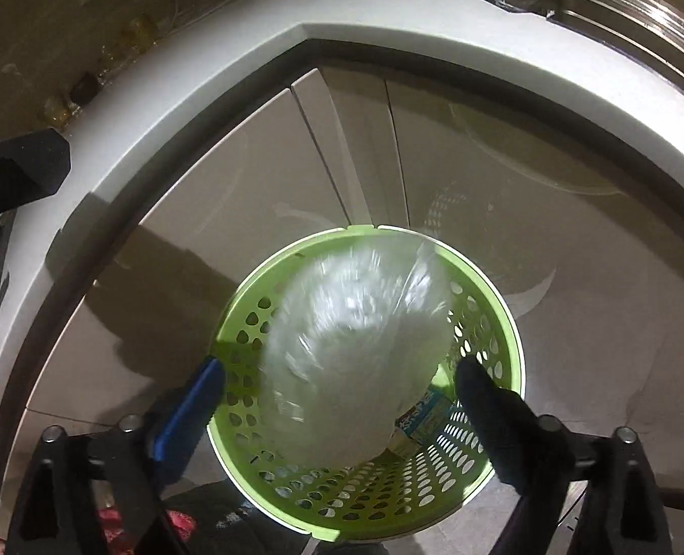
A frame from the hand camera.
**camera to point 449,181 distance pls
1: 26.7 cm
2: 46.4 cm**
1: 26.7 cm

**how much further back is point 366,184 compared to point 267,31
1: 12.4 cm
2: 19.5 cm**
2: 19.5 cm

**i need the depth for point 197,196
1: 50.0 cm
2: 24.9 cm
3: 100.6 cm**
2: 24.9 cm

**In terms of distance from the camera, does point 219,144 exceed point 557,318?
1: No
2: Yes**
1: No

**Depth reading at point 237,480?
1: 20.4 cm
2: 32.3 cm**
1: 20.4 cm

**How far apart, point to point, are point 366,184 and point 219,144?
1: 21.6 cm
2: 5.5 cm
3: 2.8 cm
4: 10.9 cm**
1: 21.6 cm

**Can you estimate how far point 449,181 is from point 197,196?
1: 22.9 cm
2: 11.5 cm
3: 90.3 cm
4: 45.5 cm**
1: 22.9 cm

